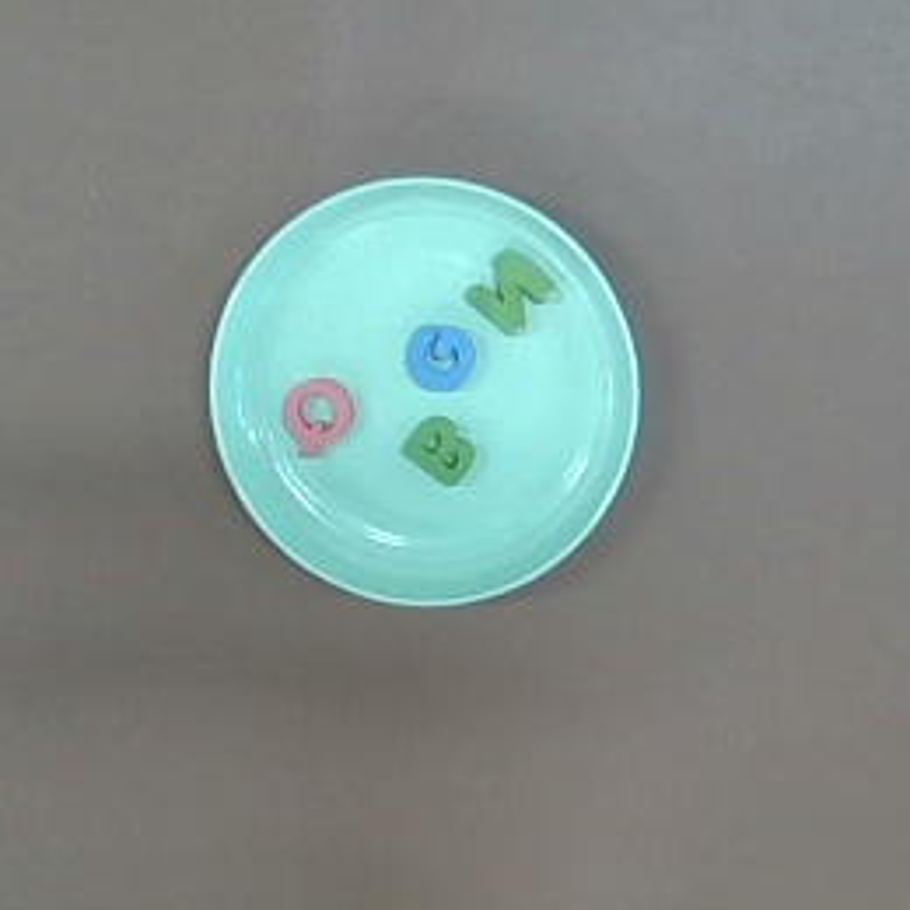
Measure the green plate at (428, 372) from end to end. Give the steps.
True span ≈ 19.8 cm
Opposite edges: (211, 392), (638, 392)
Span in the image = 638 - 211 = 427 px
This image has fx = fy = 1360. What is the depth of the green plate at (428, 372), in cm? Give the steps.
Distance from the camera = focal length * true span / span in the image = 1360 * 19.8 / 427 = 63.1 cm
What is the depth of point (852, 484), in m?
0.656
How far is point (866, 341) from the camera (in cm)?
64.0
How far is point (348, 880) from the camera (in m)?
0.714
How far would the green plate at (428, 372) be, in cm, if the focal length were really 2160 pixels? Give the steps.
Distance from the camera = focal length * true span / span in the image = 2160 * 19.8 / 427 = 100.2 cm
